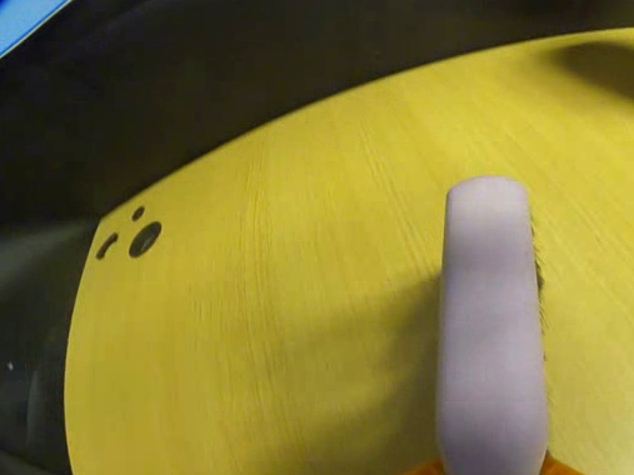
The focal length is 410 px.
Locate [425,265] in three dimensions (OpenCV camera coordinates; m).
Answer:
(0.072, 0.021, 0.257)

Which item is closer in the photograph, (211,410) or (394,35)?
(211,410)

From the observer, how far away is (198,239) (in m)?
0.39

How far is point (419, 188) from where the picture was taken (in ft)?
1.01

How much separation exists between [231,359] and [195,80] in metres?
0.32

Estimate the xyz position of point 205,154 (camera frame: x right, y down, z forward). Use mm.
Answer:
(-148, -116, 487)

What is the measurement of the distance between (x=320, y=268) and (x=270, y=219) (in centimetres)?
8.8

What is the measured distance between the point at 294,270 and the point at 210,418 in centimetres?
13.8

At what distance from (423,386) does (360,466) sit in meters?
0.07

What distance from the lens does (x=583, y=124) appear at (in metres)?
0.29

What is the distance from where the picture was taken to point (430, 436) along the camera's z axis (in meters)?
0.18

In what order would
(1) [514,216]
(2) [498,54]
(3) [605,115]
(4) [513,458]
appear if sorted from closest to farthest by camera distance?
(4) [513,458]
(1) [514,216]
(3) [605,115]
(2) [498,54]

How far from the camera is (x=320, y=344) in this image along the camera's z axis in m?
0.25

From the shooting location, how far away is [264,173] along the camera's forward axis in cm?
41.2

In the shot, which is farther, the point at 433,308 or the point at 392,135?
the point at 392,135

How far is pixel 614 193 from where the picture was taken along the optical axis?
228 millimetres

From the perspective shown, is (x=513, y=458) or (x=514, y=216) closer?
(x=513, y=458)

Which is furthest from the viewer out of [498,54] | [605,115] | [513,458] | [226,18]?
[498,54]

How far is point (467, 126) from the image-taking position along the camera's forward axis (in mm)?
339

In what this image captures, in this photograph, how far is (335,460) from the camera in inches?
7.83

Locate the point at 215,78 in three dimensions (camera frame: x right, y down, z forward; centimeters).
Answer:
(-12.8, -19.2, 40.3)

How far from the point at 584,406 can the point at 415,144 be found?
0.921 feet

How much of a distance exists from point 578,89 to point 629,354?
318 mm
